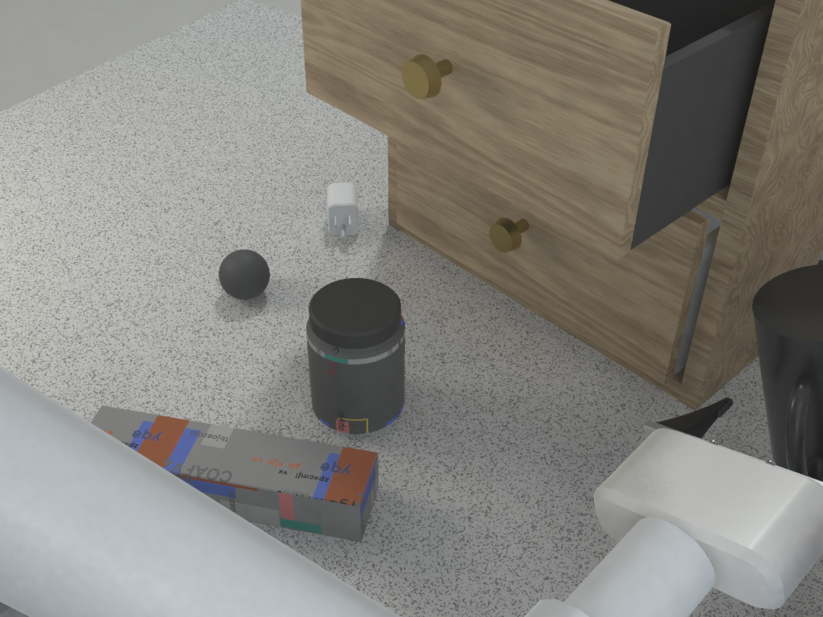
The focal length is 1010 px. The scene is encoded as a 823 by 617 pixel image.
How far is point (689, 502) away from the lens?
51.2 cm

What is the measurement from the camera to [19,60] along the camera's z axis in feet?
8.682

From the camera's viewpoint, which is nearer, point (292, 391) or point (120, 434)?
point (120, 434)

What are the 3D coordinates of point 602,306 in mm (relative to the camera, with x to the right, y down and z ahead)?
(145, -2, 766)

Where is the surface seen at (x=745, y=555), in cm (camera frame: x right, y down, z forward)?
(15.8, 11.7, 47.8)

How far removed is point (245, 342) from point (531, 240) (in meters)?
0.244

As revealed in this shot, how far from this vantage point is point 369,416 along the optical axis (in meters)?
0.720

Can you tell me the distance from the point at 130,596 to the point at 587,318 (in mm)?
517

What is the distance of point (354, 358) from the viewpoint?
0.684 meters

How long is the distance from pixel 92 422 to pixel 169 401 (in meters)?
0.079

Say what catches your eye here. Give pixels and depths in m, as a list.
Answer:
- mug [792, 366]: 0.553 m
- ball [243, 274]: 0.829 m

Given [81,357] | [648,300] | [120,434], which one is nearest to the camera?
[120,434]

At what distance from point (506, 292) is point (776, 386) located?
1.057ft

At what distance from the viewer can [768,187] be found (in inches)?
25.67

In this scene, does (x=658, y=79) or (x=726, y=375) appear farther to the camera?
(x=726, y=375)

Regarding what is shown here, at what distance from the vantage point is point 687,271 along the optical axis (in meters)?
0.689

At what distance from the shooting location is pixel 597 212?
59.6 centimetres

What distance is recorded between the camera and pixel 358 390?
2.305ft
